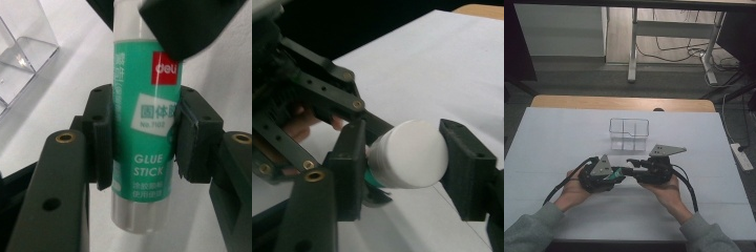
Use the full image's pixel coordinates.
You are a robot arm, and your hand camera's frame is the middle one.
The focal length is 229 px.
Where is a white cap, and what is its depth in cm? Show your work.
Position in the image: (412, 153)
Edges: (407, 121), (407, 188)
Size in the image = 188 - 121 = 67 px
Physical size ≈ 2.5 cm
Depth = focal length × physical size / size in the image = 229 × 2.5 / 67 = 8.5 cm
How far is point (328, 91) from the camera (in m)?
0.147
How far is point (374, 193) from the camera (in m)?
0.124
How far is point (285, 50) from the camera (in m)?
0.155
